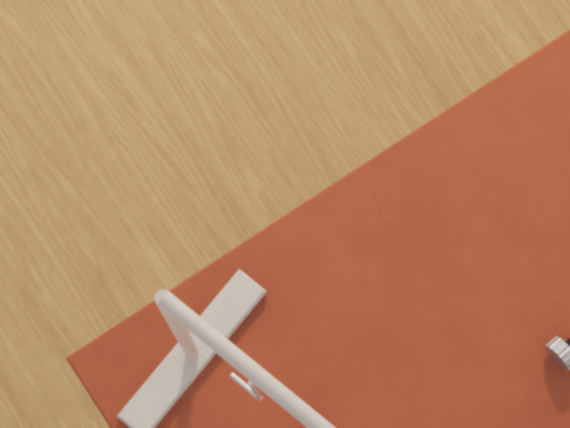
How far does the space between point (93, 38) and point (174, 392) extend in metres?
0.834

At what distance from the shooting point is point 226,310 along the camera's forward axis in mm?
1253

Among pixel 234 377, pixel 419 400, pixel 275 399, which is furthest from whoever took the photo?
pixel 419 400

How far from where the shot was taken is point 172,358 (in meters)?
1.245

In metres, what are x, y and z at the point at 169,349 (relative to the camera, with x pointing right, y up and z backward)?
(-0.098, -0.115, -1.258)

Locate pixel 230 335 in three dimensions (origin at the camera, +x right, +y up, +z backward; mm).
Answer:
(-46, -102, -1254)

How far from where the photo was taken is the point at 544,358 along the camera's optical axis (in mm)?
1258

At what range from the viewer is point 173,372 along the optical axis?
1243 mm

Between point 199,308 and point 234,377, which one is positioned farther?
point 199,308

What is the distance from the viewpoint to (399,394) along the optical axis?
1252 mm

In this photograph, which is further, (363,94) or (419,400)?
(363,94)

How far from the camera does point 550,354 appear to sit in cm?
125.0

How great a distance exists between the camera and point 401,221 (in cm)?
128.1

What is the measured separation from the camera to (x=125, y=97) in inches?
76.71

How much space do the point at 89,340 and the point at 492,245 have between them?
2.471 feet

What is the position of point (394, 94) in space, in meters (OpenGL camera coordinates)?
(0.143, 0.156, -1.951)

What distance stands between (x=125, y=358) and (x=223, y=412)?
9.4 cm

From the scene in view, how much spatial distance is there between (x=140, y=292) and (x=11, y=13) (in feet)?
1.355

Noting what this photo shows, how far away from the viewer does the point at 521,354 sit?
1259mm

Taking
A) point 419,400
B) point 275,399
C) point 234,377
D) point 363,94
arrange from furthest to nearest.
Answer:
1. point 363,94
2. point 419,400
3. point 234,377
4. point 275,399

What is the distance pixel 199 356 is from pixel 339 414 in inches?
5.00

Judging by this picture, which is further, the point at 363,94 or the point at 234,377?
the point at 363,94
